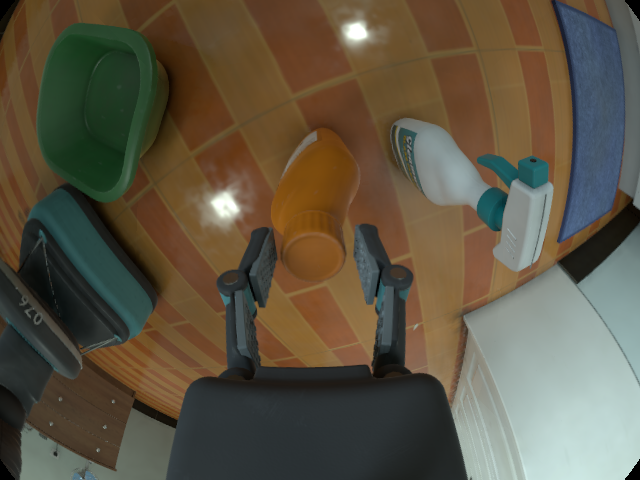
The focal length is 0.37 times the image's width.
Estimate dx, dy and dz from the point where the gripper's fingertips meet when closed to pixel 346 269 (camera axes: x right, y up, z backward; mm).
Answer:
(57, -51, -333)

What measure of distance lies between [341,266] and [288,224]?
0.04m

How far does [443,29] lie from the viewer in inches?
8.61

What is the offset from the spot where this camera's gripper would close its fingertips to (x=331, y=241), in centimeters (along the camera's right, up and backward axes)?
(0.9, 0.8, 0.9)

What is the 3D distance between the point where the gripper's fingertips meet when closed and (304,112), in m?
0.26

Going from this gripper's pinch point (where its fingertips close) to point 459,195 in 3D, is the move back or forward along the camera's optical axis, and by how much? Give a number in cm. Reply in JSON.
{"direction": "forward", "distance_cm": 5.6}

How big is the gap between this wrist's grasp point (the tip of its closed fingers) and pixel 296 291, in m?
0.38

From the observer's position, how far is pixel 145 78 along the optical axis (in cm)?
16.9

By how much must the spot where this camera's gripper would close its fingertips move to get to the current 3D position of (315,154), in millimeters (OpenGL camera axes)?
(-1, 78, -45)

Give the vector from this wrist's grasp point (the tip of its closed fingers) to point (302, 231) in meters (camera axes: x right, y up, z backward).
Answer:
(-0.006, 0.013, 0.011)

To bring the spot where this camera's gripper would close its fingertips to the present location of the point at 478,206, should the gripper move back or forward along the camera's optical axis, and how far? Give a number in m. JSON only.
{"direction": "forward", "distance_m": 0.025}

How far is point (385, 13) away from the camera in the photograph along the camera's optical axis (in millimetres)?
215

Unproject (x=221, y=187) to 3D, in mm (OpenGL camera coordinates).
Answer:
(-167, 89, -365)

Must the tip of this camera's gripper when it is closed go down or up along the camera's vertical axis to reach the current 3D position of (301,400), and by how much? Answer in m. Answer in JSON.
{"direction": "down", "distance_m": 0.029}

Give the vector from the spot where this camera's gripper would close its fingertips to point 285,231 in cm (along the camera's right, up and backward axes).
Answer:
(-1.8, 1.4, -0.6)

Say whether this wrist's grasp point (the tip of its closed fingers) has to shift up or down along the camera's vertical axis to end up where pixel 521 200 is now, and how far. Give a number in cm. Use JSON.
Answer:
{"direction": "up", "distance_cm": 3.2}

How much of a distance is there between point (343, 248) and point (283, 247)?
0.03m

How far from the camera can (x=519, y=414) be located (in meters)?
0.29

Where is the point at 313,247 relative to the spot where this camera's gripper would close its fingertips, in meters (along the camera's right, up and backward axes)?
(-0.001, 0.004, 0.007)

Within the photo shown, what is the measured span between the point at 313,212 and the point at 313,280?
4.2cm
